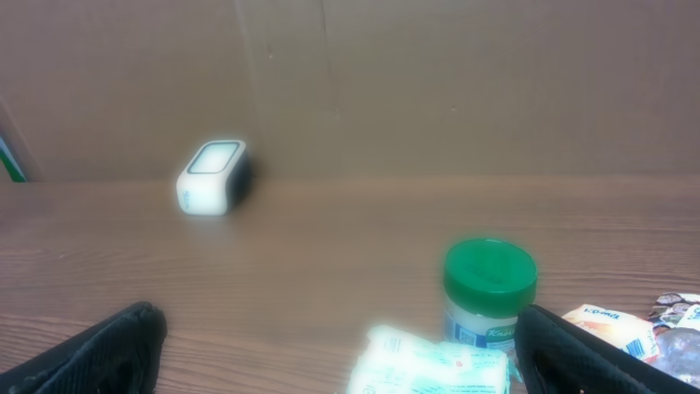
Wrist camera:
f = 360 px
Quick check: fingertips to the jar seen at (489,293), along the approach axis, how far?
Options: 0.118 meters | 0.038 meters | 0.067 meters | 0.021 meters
0.118 meters
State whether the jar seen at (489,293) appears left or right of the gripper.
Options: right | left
right
